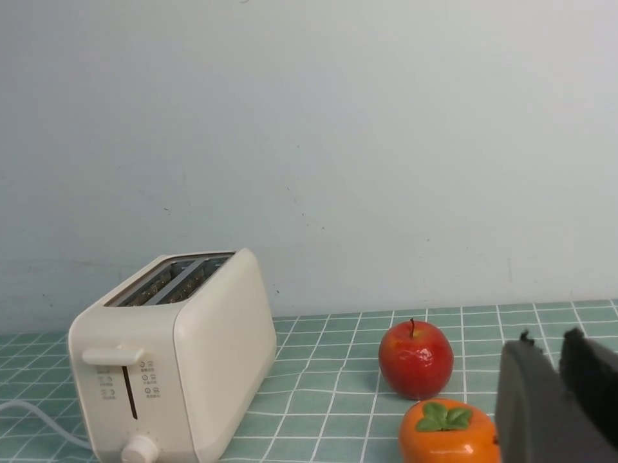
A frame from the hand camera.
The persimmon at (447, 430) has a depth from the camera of 47.6 centimetres.
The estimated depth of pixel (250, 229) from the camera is 84.8 centimetres.
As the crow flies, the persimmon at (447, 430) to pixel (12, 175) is 75.1 centimetres.
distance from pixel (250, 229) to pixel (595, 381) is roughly 76.8 centimetres
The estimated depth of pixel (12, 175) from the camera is 90.3 centimetres.
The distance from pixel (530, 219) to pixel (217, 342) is 44.2 centimetres.
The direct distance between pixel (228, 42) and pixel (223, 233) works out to 26.7 centimetres.
